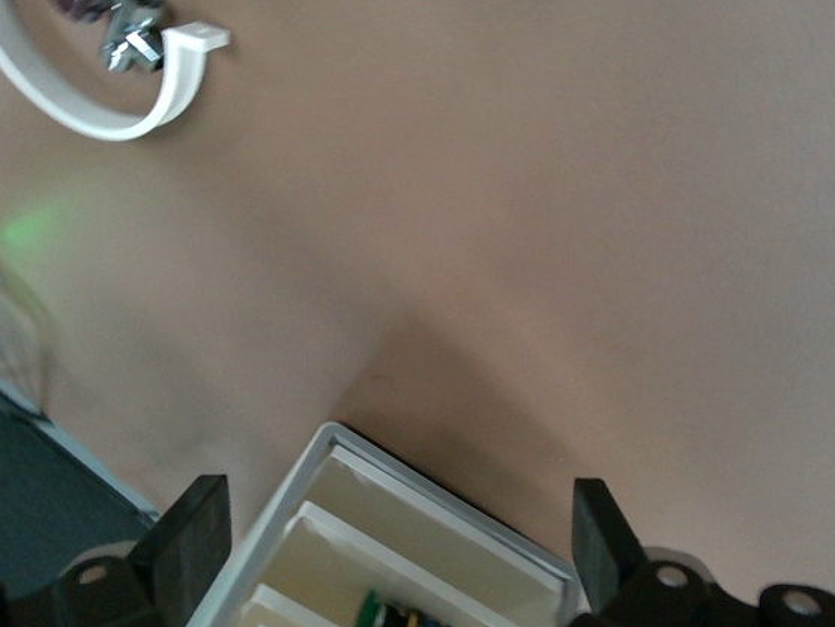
**Question:** Measure the gap from the fingertips to the metal screw at (798, 602). Answer in millimetres. Leave out the unit.
**Answer:** 99

